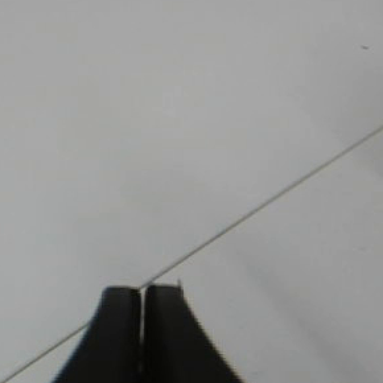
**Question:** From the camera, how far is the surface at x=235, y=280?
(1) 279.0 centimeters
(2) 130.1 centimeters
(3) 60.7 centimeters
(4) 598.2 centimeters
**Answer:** 3

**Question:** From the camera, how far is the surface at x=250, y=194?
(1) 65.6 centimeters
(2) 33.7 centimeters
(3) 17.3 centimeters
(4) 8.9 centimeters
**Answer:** 1

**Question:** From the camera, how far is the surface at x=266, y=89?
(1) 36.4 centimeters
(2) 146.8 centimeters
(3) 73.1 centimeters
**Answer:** 3

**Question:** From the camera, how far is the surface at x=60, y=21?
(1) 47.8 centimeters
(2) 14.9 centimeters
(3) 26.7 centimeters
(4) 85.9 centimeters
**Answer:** 4

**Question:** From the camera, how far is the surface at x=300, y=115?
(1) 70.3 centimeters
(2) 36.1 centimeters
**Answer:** 1

